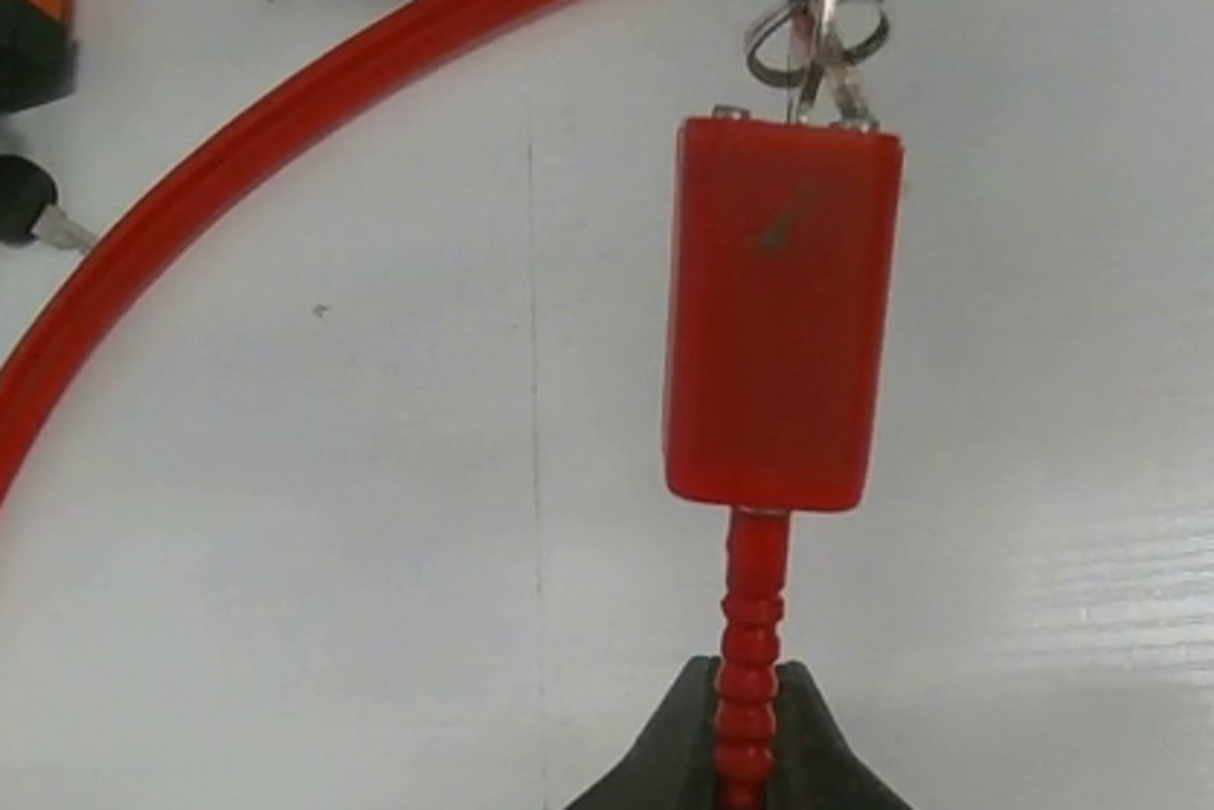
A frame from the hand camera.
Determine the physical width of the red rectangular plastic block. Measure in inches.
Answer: 0.7 inches
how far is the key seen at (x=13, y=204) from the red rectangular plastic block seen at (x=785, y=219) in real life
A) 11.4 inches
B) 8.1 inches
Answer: A)
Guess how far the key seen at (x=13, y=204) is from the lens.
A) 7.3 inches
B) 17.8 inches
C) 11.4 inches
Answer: C)
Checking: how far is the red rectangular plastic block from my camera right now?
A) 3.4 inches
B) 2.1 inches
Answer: A)
